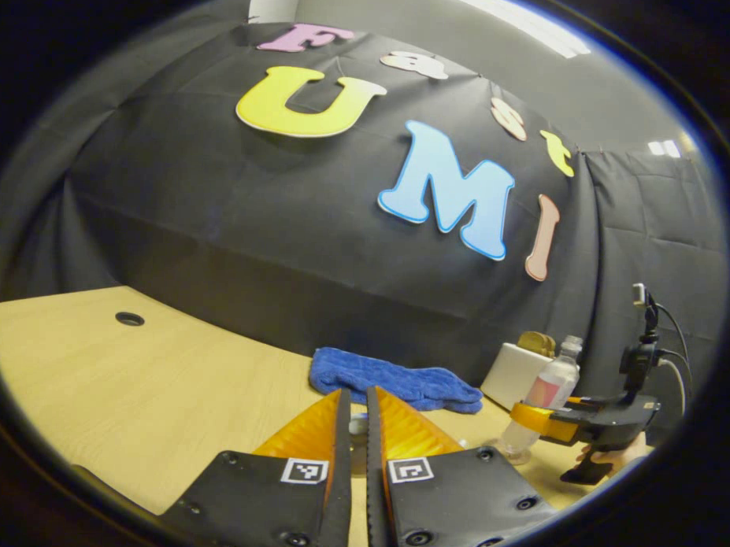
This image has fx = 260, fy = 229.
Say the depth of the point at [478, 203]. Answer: 60.6 cm
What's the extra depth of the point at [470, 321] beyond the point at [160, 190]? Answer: 19.0 cm
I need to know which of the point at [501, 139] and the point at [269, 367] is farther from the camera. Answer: The point at [501, 139]
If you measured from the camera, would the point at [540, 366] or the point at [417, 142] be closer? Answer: The point at [540, 366]
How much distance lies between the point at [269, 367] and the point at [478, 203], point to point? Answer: 65.6 cm
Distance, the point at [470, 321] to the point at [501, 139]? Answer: 69.2 cm
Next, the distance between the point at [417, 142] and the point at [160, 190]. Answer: 65.2 cm
